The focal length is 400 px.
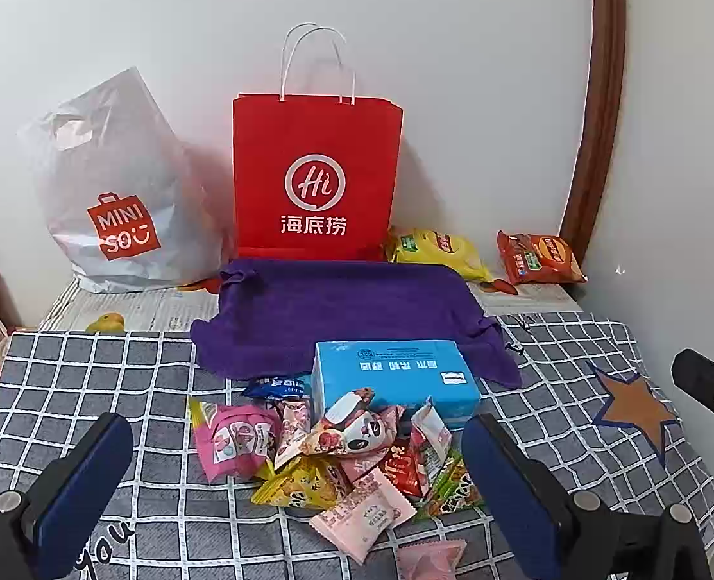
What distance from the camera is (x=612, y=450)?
14.50 inches

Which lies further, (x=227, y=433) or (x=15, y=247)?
(x=15, y=247)

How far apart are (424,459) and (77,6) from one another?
0.793 m

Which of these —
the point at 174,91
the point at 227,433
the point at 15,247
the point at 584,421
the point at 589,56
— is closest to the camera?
the point at 227,433

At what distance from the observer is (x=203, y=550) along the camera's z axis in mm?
237

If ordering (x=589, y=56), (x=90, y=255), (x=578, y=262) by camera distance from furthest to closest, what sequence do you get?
(x=578, y=262)
(x=589, y=56)
(x=90, y=255)

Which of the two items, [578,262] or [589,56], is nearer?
[589,56]

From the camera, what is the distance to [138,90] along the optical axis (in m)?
0.380

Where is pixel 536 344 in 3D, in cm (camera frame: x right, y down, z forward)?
(26.4, 7.5, 52.9)

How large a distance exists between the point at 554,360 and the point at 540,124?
1.528 feet

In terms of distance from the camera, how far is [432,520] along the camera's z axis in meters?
0.287

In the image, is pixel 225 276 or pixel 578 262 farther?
pixel 578 262

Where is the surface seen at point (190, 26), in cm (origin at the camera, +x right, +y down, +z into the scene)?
(-24.0, -41.7, 47.5)

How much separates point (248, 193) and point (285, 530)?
43.0 centimetres

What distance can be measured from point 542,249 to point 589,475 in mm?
488

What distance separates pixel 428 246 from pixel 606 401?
1.238 feet

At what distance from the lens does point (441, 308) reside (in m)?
0.566

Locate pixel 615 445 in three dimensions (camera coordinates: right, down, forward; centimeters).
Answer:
(31.9, 17.8, 37.3)

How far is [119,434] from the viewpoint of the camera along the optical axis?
3.24 inches

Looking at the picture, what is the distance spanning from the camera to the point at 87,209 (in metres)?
0.435

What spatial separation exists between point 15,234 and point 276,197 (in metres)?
0.556

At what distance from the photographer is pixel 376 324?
52.3cm

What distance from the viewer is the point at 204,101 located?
0.544m
